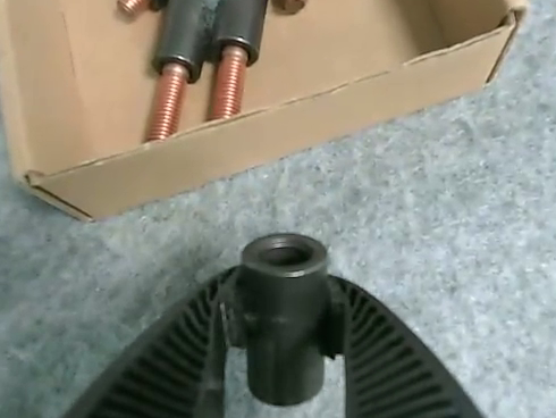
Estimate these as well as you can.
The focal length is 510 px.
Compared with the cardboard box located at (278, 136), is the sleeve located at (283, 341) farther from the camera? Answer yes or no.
no

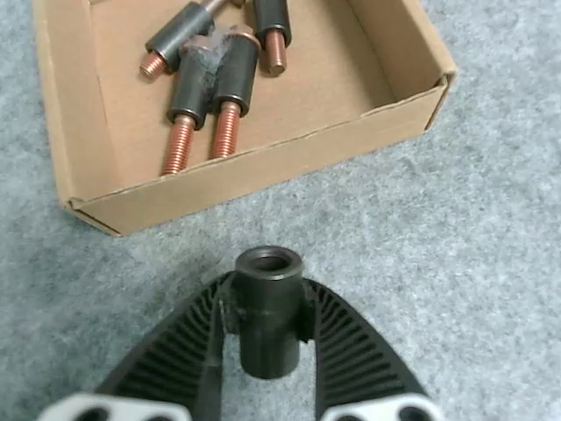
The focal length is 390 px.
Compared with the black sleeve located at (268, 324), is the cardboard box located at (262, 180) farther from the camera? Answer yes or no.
yes

